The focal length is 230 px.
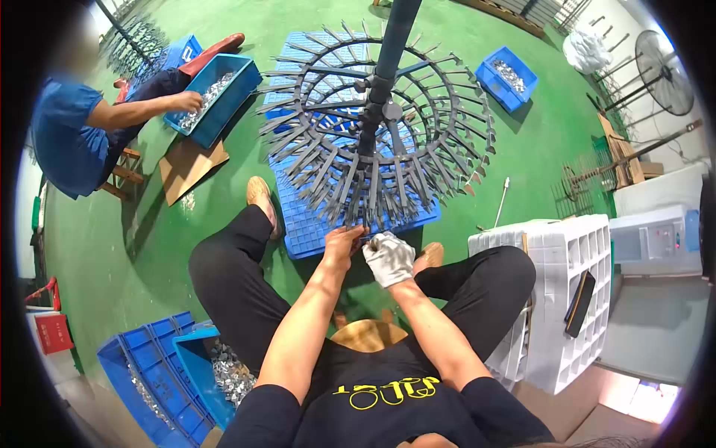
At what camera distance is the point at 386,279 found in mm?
453

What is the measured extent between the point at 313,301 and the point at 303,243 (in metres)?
0.275

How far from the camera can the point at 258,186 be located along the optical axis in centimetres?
73.6

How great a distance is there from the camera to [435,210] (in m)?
0.662

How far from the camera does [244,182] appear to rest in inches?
29.96

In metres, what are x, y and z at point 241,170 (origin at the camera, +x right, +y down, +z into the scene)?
(-0.491, -0.215, 0.781)

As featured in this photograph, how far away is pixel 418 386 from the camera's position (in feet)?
0.763

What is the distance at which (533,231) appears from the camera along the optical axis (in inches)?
19.23

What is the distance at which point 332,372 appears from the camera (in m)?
0.346

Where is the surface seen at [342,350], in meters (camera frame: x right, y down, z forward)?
(-0.051, 0.248, 0.407)

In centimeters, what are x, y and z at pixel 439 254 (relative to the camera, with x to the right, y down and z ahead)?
(25.1, 9.9, 78.1)

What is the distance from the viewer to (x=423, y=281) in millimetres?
620

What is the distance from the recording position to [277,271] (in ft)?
2.430
